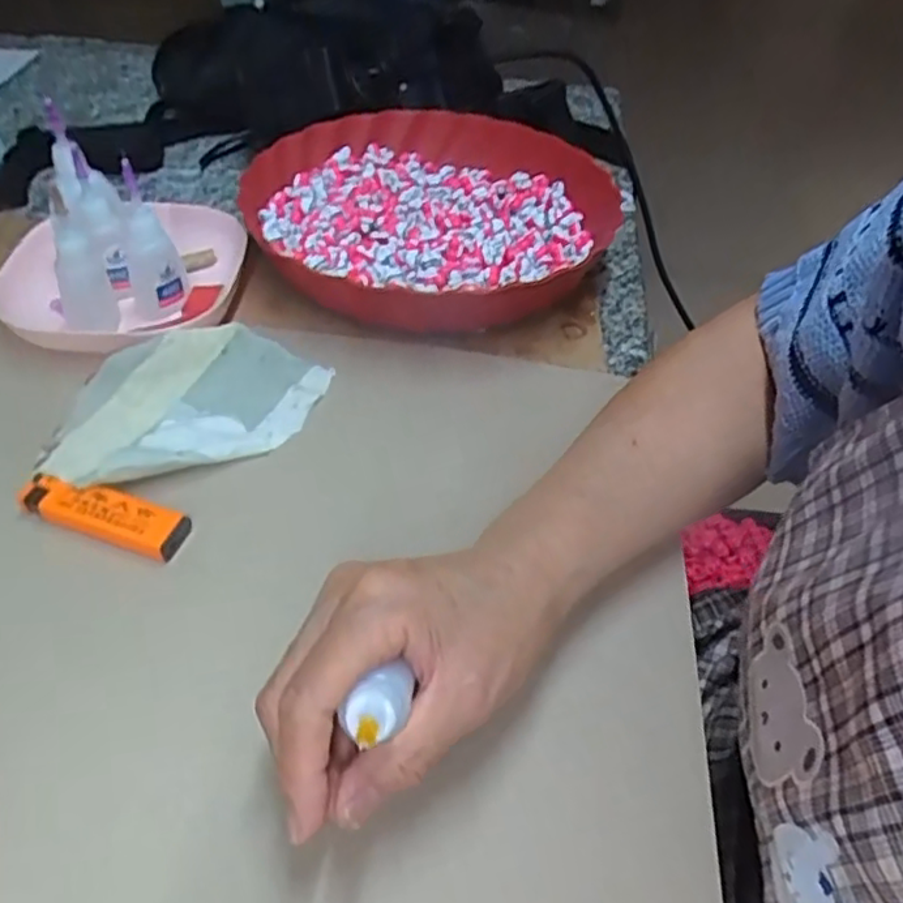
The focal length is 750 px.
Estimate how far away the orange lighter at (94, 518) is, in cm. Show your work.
Opposite edges: (26, 484), (184, 542)
Physical size ≈ 7.9 cm
Apparent size = √((184 - 26)² + (542 - 484)²) = 168 px
Distance from the camera = focal length · physical size / apparent size = 750 · 7.9 / 168 = 35.3 cm
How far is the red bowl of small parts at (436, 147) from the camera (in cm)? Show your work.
Opposite edges: (242, 220), (622, 220)
Physical size ≈ 25.7 cm
Apparent size = 622 - 242 = 380 px
Distance from the camera = focal length · physical size / apparent size = 750 · 25.7 / 380 = 50.7 cm
